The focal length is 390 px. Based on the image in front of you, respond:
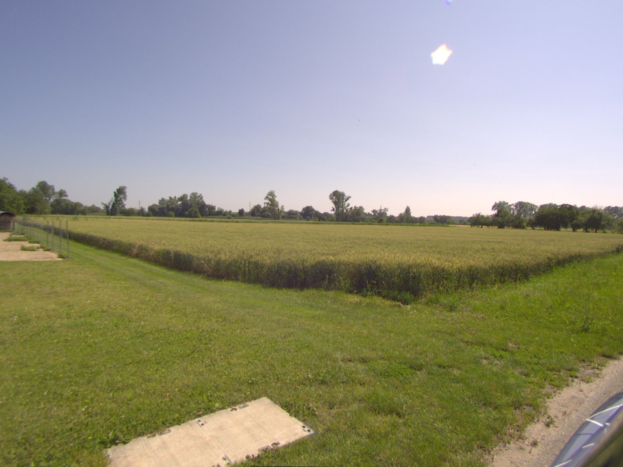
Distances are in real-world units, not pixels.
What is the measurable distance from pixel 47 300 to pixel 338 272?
255 inches

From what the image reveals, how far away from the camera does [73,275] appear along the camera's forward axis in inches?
462

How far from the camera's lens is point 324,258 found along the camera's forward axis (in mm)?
9814

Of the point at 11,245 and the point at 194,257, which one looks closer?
the point at 194,257

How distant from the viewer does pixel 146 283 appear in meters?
11.3

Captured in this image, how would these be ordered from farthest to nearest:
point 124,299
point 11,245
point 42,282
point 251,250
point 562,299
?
point 11,245, point 251,250, point 42,282, point 124,299, point 562,299

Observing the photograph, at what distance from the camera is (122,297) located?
335 inches

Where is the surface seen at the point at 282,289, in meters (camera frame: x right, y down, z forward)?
(-0.76, 1.40, 10.12)

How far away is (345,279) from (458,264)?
255cm

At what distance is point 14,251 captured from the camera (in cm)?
2092

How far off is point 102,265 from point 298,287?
9.64 meters

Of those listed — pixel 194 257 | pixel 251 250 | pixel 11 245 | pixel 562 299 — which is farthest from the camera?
pixel 11 245

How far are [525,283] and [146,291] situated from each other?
9.90 metres

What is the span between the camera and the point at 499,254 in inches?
485

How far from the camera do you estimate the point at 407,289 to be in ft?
26.9

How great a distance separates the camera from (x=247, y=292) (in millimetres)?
10127

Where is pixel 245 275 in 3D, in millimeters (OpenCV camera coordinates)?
(-2153, 1325, 12537)

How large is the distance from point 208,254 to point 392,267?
8.14 m

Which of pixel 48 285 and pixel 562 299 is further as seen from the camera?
pixel 48 285

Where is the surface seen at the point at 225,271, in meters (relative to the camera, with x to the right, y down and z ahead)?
(-2.95, 1.26, 13.09)

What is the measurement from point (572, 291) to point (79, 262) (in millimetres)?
17104

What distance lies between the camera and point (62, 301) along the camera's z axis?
7.67m

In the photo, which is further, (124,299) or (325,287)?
(325,287)
